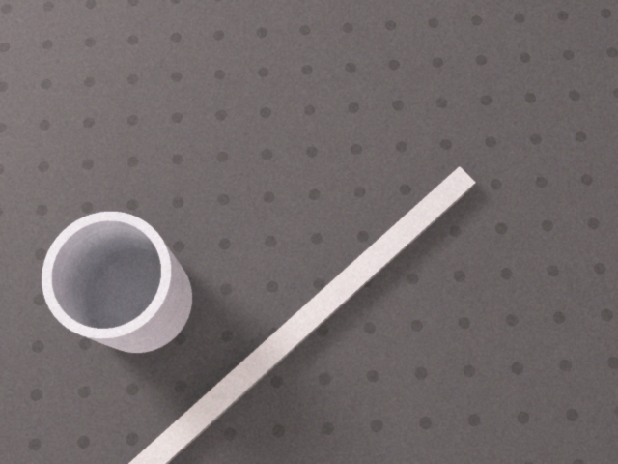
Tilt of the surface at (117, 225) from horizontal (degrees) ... 89
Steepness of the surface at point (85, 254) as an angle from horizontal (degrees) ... 89
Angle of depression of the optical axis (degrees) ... 75
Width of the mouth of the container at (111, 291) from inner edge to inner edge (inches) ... 1.3
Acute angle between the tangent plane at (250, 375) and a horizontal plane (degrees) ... 0
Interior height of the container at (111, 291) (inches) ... 1.7
